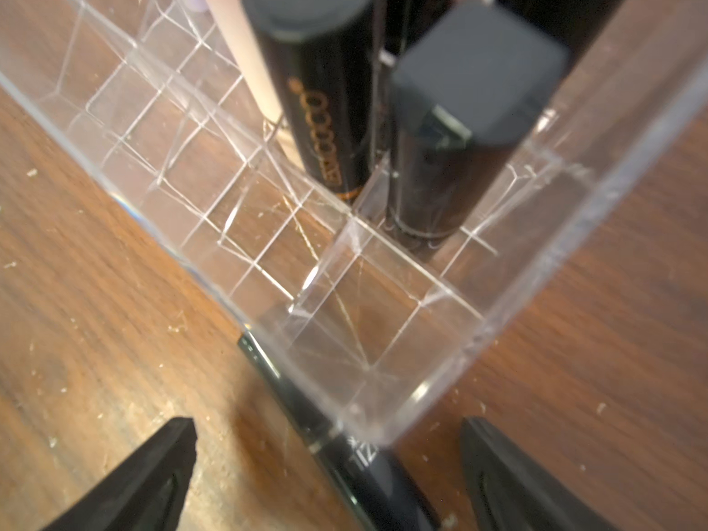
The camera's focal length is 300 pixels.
Prompt: Fingertips to the organizer at column 115, row 64, what's the distance? (in centimeters)
Response: 19.3 cm

Prompt: In this image, how far are the gripper's fingertips from the glossy black lipstick tube at column 327, row 108? (in centimeters)
Response: 8.6 cm

